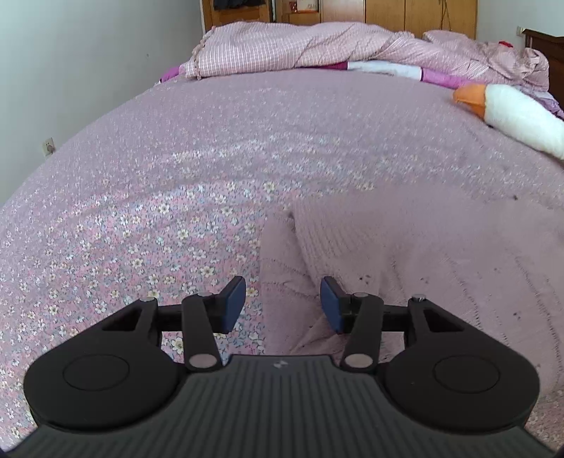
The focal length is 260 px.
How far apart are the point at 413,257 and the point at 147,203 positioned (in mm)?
260

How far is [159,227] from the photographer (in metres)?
0.231

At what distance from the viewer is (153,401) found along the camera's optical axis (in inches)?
1.69

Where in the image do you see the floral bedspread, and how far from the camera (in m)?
(141, 218), 0.240 m

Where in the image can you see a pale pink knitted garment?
(405, 254)

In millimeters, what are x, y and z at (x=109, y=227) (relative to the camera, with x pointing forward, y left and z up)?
(234, 183, -6)

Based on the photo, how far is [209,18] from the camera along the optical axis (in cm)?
236.0

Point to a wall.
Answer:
(71, 70)

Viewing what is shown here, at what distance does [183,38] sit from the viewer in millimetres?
2133

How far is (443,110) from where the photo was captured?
0.484 metres

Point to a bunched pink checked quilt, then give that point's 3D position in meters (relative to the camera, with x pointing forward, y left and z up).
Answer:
(317,46), at (0.739, -0.114, 0.586)

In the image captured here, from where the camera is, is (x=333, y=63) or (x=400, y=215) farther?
(x=333, y=63)

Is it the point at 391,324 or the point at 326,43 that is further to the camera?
the point at 326,43

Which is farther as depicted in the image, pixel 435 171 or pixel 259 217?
pixel 435 171

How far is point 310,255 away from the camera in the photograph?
0.613ft

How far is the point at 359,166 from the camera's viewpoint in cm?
29.5

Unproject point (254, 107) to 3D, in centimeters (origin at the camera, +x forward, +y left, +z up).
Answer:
(45.9, 5.4, 21.3)

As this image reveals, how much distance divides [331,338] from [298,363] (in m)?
0.094

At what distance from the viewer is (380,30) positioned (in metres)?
0.735

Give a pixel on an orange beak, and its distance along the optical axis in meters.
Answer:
(473, 98), 0.445 meters

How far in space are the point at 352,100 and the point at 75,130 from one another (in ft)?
5.418

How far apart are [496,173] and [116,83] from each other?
2.158m
